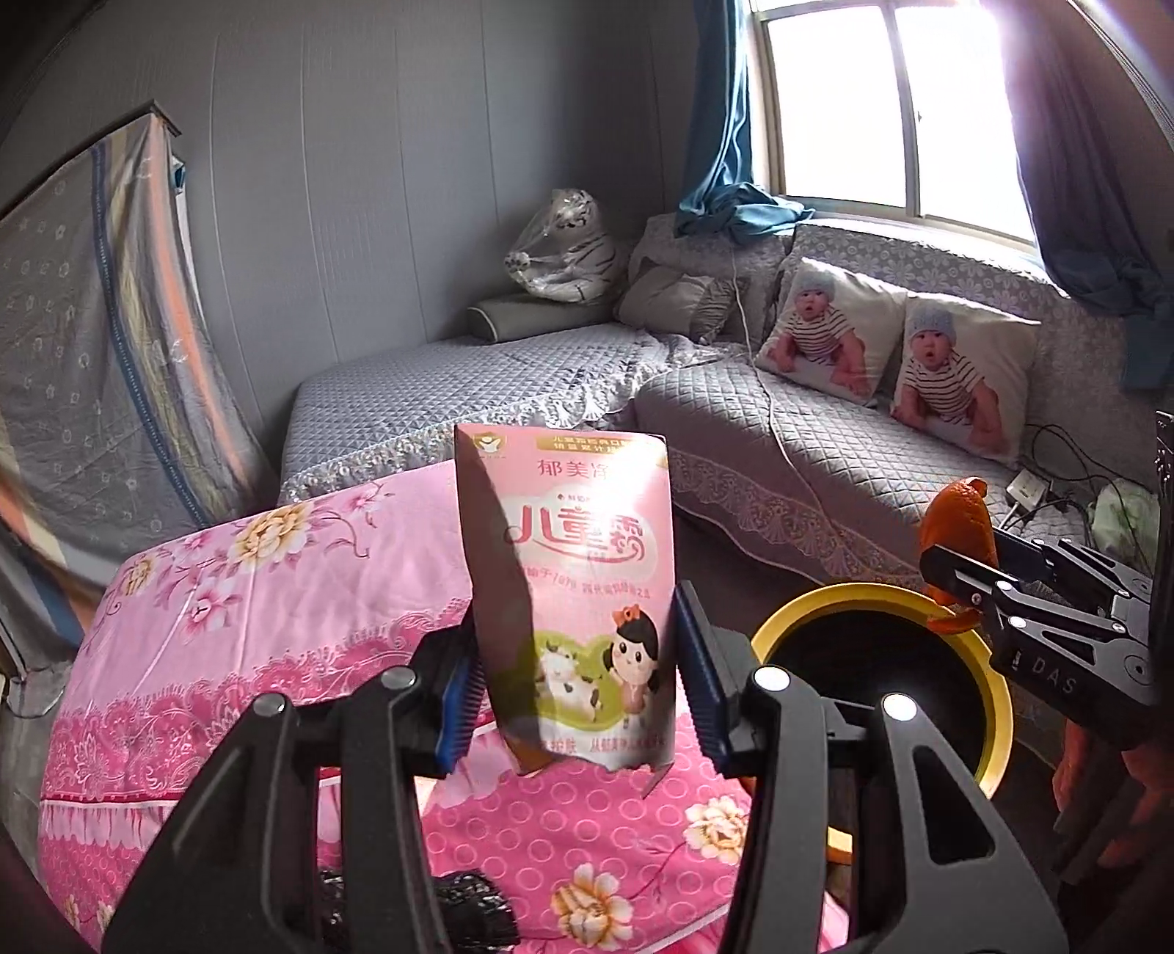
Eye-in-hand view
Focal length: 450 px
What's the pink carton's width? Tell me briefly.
It measures about 0.046 metres.
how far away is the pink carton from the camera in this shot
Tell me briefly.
Its depth is about 0.100 metres.
